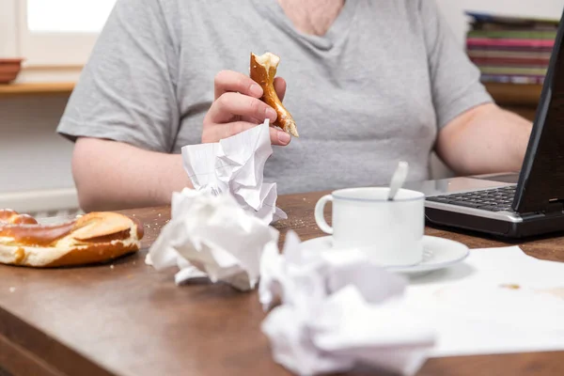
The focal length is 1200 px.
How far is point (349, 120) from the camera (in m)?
1.82
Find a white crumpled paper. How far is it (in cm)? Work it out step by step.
Location: (212, 240)
Opposite edges: (161, 231), (276, 249)
Size in the image = √((276 - 161)² + (249 - 231)²) = 116 px
Physical size ≈ 10.3 cm
Distance = focal length × physical size / size in the image = 1200 × 10.3 / 116 = 106.6 cm
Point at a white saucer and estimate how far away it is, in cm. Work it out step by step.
Location: (431, 255)
Opposite edges: (302, 245), (465, 257)
Size in the image = √((465 - 302)² + (257 - 245)²) = 163 px
Physical size ≈ 15.2 cm
Distance = focal length × physical size / size in the image = 1200 × 15.2 / 163 = 111.9 cm
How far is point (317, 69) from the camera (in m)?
1.82
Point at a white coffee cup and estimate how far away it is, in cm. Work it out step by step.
Location: (377, 224)
Opposite edges: (315, 207), (422, 236)
Size in the image = √((422 - 315)² + (236 - 207)²) = 111 px
Physical size ≈ 9.8 cm
Distance = focal length × physical size / size in the image = 1200 × 9.8 / 111 = 105.9 cm
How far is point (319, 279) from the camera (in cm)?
89.9
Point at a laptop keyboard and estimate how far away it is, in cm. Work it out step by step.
Location: (481, 199)
Opposite edges: (427, 199), (512, 198)
Size in the image = √((512 - 427)² + (199 - 198)²) = 85 px
Physical size ≈ 9.7 cm
Distance = focal length × physical size / size in the image = 1200 × 9.7 / 85 = 136.9 cm
